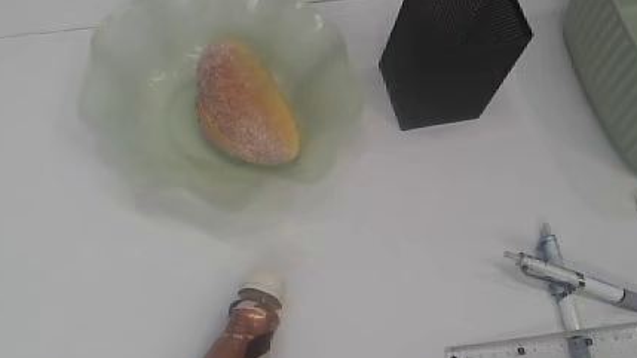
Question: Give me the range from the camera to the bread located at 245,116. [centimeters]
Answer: 55.1

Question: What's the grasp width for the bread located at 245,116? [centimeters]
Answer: 6.7

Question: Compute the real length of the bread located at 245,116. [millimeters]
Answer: 106

